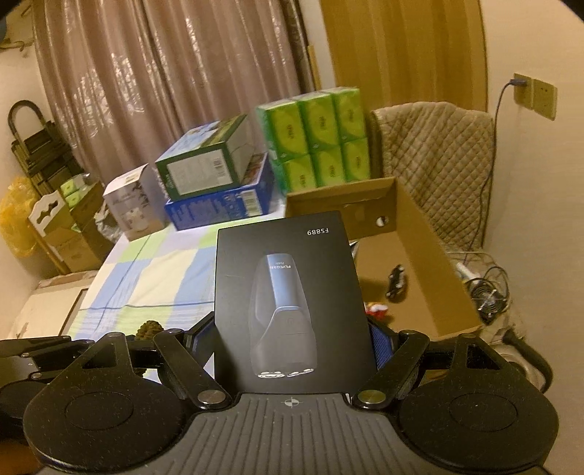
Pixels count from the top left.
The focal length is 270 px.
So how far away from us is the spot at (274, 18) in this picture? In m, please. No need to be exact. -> 1.04 m
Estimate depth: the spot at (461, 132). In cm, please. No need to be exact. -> 64 cm
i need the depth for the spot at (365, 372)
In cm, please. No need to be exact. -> 11 cm
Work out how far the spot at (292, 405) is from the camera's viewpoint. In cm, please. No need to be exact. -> 6 cm
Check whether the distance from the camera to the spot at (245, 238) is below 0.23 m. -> Yes
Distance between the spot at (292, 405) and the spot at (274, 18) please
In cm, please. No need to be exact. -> 160 cm
